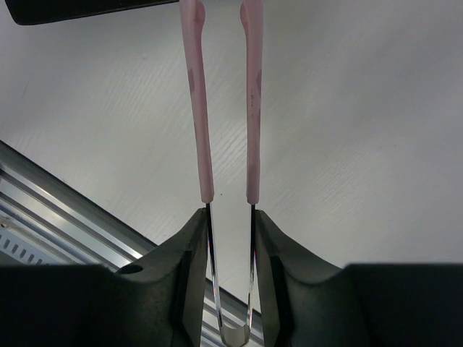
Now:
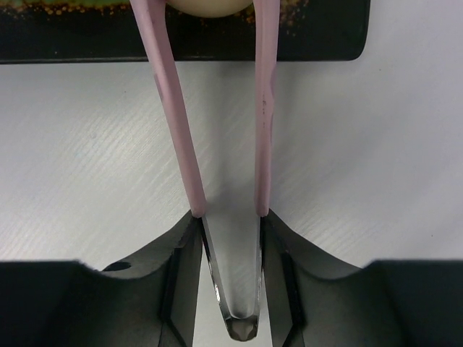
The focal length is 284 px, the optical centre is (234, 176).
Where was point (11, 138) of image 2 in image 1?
[96, 65]
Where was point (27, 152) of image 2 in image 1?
[106, 74]
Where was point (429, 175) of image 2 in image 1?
[365, 59]
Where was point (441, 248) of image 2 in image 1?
[378, 111]
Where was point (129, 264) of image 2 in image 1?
on the gripper
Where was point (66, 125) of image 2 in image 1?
[128, 52]
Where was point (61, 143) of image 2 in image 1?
[126, 65]
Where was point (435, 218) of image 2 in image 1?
[372, 90]
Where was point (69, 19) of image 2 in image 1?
out of view
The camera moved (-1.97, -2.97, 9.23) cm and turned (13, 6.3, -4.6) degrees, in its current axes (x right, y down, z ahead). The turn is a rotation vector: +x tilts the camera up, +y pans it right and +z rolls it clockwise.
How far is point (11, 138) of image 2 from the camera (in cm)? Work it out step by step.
In image 1: (96, 65)
Lens distortion: small
Without the rotation = (96, 65) rotated by (-13, -6.3, 4.6) degrees = (73, 119)
Shift in x = 73 - 11 = 62 px
Pixels from centre = 73 - 234 = -161 px
Depth = (focal length × move right - pixels from centre × move ahead) / shift = (284 × (-1.97) - (-161) × 9.23) / 62 = (-559.48 - (-1486.03)) / 62 = 926.55 / 62 = 14.9 cm
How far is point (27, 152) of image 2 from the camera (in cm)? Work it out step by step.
In image 1: (106, 74)
Lens distortion: small
Without the rotation = (106, 74) rotated by (-13, -6.3, 4.6) degrees = (81, 128)
Shift in x = 81 - 27 = 54 px
Pixels from centre = 81 - 234 = -153 px
Depth = (focal length × move right - pixels from centre × move ahead) / shift = (284 × (-1.97) - (-153) × 9.23) / 54 = (-559.48 - (-1412.19)) / 54 = 852.71 / 54 = 15.8 cm
